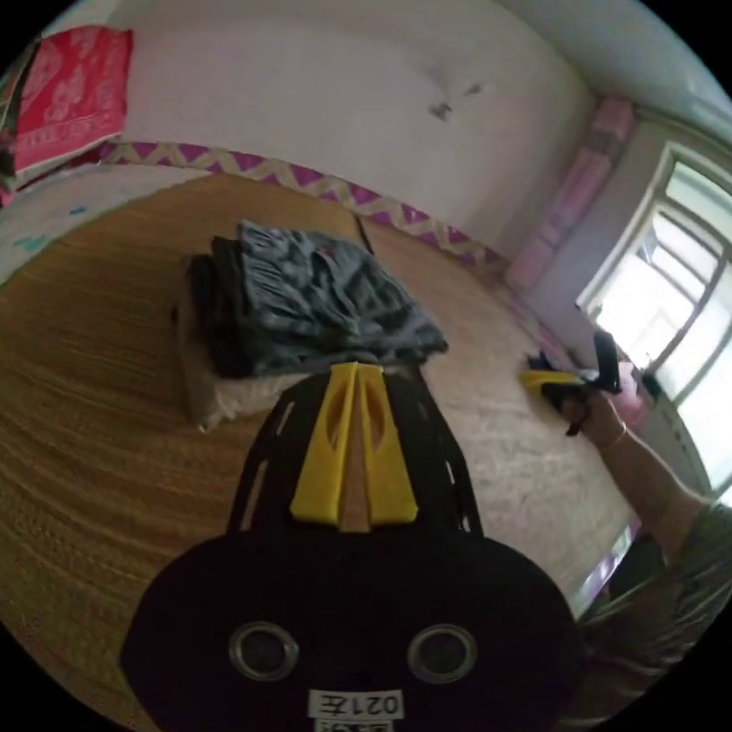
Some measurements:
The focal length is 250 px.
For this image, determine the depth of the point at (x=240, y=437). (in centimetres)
Approximately 33 centimetres.
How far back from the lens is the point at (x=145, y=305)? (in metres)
Approximately 0.40 metres.
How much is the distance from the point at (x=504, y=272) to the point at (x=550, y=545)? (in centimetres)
Approximately 244 centimetres.
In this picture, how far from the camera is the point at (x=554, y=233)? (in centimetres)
Approximately 166 centimetres.
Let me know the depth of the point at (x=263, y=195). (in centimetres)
Approximately 121 centimetres.
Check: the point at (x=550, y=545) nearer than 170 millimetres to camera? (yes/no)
No.
